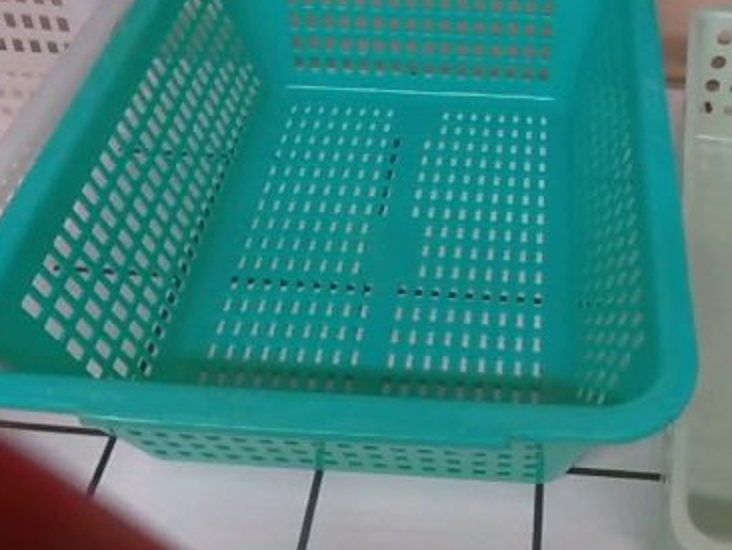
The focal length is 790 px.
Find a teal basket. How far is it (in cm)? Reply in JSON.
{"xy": [347, 217], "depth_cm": 45.0}
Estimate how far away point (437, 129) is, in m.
0.50
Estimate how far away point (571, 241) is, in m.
0.43
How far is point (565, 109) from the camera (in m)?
0.50
